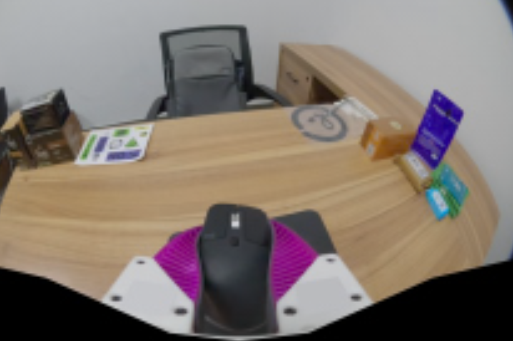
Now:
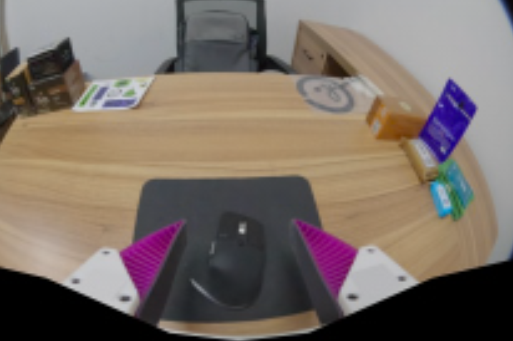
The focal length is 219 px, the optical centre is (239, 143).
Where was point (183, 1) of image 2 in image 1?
[167, 36]
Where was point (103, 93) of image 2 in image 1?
[104, 144]
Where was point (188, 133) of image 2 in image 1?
[199, 182]
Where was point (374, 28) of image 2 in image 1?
[354, 41]
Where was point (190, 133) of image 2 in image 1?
[202, 182]
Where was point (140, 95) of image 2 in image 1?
[144, 146]
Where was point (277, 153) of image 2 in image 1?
[286, 191]
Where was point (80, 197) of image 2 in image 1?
[106, 257]
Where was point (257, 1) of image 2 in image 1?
[240, 30]
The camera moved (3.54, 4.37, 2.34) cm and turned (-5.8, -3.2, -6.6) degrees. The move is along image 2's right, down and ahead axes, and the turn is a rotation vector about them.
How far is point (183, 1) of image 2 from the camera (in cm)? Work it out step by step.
Same point in image 1: (167, 36)
Lens distortion: too large to triangulate
Depth by eye: about 82.4 cm
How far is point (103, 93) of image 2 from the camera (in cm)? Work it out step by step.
Same point in image 1: (104, 144)
Lens distortion: too large to triangulate
Depth by eye: about 46.8 cm
